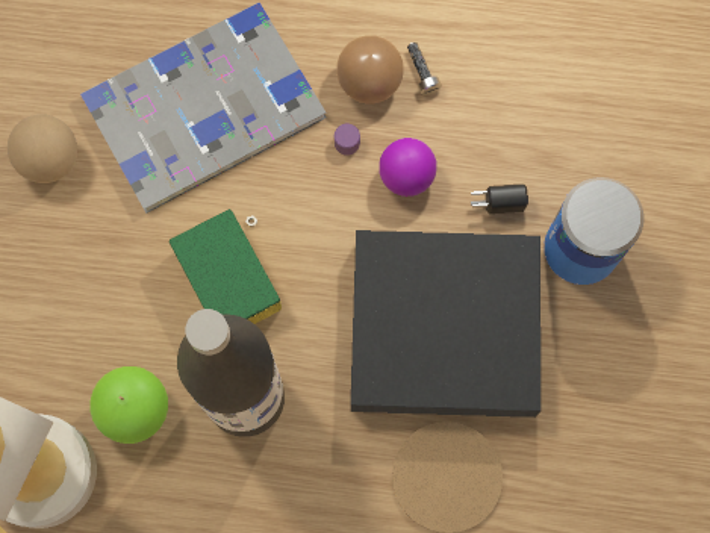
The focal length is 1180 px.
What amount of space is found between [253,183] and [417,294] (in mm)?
206

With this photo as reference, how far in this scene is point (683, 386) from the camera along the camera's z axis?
3.692 feet

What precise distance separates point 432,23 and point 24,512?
0.63m

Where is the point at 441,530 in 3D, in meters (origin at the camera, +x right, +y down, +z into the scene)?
(0.080, 0.244, 1.085)

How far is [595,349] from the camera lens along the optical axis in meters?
1.14

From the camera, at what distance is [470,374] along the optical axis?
108.6cm

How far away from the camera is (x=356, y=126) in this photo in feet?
3.92

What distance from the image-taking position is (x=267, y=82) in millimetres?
1193

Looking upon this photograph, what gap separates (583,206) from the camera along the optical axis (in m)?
1.06

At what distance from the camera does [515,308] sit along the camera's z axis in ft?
3.62

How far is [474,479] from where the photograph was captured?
43.22 inches

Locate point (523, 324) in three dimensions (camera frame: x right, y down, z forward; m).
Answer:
(0.157, 0.054, 1.099)

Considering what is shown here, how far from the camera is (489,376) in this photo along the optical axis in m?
1.09

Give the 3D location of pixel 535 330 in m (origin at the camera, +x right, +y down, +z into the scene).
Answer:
(0.168, 0.060, 1.097)
